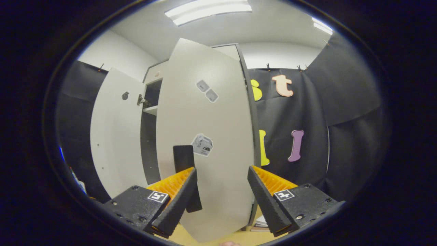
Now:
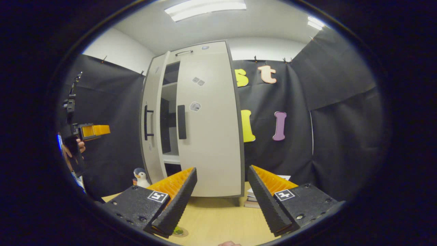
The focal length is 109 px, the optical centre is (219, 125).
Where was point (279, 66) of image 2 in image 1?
[294, 75]
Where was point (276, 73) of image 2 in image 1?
[292, 84]
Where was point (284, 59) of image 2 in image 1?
[298, 67]
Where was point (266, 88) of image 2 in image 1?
[282, 103]
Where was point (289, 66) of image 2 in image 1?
[304, 75]
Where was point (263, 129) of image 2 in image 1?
[279, 151]
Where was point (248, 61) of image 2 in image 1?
[260, 70]
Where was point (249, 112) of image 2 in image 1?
[263, 132]
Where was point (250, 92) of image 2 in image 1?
[264, 108]
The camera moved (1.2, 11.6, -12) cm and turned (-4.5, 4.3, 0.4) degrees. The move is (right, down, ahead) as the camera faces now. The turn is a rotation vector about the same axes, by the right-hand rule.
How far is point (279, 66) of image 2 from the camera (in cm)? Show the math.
In image 1: (294, 75)
Lens distortion: too large to triangulate
Depth by eye ≈ 88.5 cm
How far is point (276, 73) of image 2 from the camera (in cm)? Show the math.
In image 1: (292, 84)
Lens distortion: too large to triangulate
Depth by eye ≈ 88.6 cm
